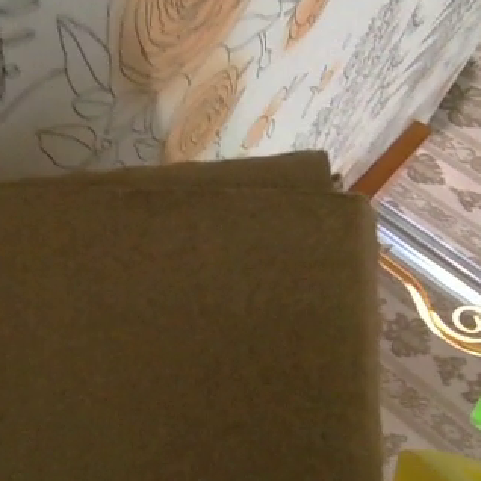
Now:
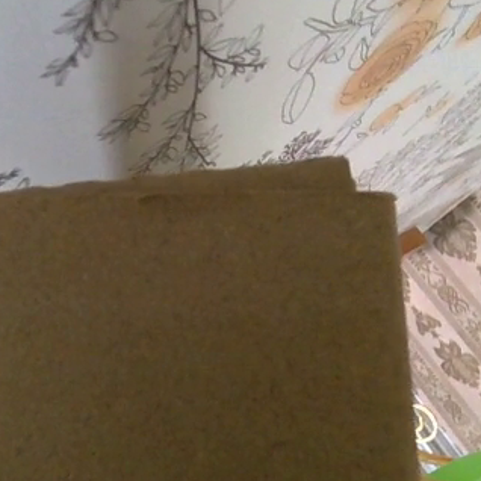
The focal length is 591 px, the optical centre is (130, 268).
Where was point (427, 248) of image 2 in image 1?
[443, 127]
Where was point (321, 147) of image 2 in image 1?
hidden
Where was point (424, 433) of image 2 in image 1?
out of view
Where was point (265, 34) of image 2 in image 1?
out of view
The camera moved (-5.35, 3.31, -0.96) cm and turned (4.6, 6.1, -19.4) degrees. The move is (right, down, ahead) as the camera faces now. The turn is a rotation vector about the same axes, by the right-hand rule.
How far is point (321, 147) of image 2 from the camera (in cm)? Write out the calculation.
Same point in image 1: hidden, so can't triangulate
Estimated depth ≈ 17.5 cm
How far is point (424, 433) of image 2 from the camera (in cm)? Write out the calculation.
Same point in image 1: out of view, so can't triangulate
Estimated depth ≈ 86.0 cm
